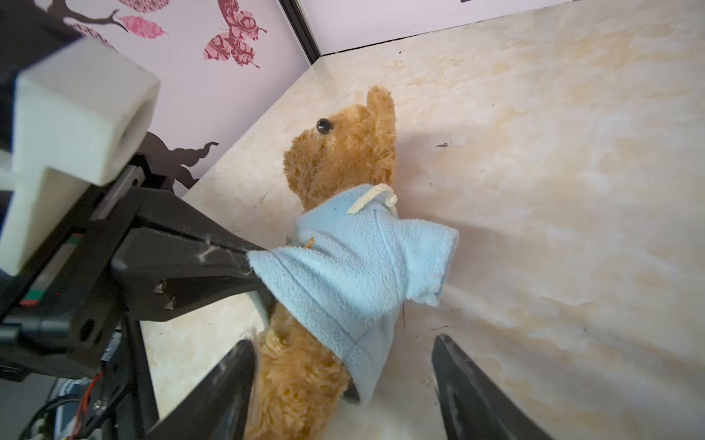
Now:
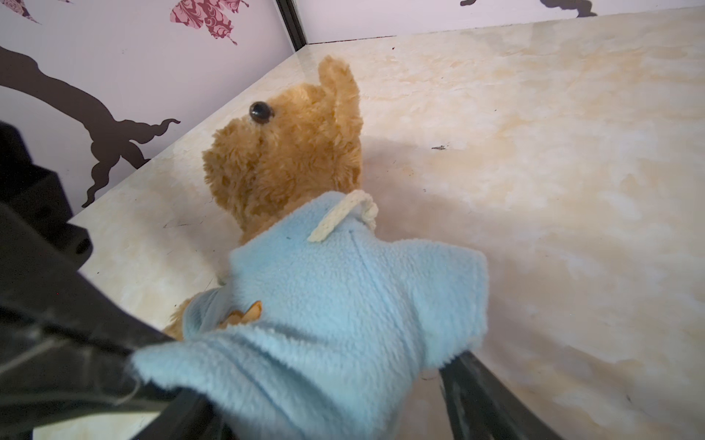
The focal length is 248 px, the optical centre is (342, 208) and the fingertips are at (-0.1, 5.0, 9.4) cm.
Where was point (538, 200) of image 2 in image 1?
[526, 183]
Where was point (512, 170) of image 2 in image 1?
[505, 159]
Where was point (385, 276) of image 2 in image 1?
[389, 236]
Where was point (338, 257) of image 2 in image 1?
[363, 223]
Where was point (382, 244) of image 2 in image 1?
[393, 219]
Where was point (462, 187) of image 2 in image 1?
[462, 178]
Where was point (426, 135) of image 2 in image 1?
[432, 134]
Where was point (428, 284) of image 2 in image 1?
[415, 244]
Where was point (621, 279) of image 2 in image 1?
[589, 242]
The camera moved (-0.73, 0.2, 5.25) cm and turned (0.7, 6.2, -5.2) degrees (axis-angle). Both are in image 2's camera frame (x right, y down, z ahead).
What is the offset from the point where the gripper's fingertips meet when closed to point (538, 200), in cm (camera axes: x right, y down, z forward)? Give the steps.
Same point in image 1: (526, 183)
Lens distortion: small
Corrected for the turn = (526, 183) rotated by (-0.7, -6.2, 5.2) degrees = (488, 202)
Parallax in x = 488 − 538 = -50 px
Pixels from centre = 488 − 342 = 146 px
Depth = (focal length × move right − pixels from centre × move ahead) ÷ parallax = (248 × (-0.73) − 146 × 5.25) ÷ (-50) = (-181.04 − 766.5) ÷ (-50) = -947.54 ÷ (-50) = 19.0 cm
Right of the camera = (x − centre x) × depth ÷ focal length = (538 − 342) × 19.0 ÷ 248 = 15.0 cm
Down from the camera = (y − centre y) × depth ÷ focal length = (200 − 208) × 19.0 ÷ 248 = -0.6 cm
Offset = (right, down, depth) − fingertips = (15.0, -0.6, 19.0) − (-0.1, 5.0, 9.4) = (15.1, -5.6, 9.6) cm
Between the fingers? no
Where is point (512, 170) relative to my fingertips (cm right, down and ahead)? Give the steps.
Same point in image 1: (505, 159)
Lens distortion: small
Corrected for the turn = (505, 159) rotated by (-0.7, -6.2, 5.2) degrees = (472, 178)
Parallax in x = 472 − 512 = -40 px
Pixels from centre = 472 − 342 = 130 px
Depth = (focal length × move right − pixels from centre × move ahead) ÷ parallax = (248 × (-0.73) − 130 × 5.25) ÷ (-40) = (-181.04 − 682.5) ÷ (-40) = -863.54 ÷ (-40) = 21.6 cm
Right of the camera ≈ 14.9 cm
Down from the camera ≈ -3.1 cm
Offset = (right, down, depth) − fingertips = (14.9, -3.1, 21.6) − (-0.1, 5.0, 9.4) = (15.0, -8.1, 12.2) cm
Between the fingers? no
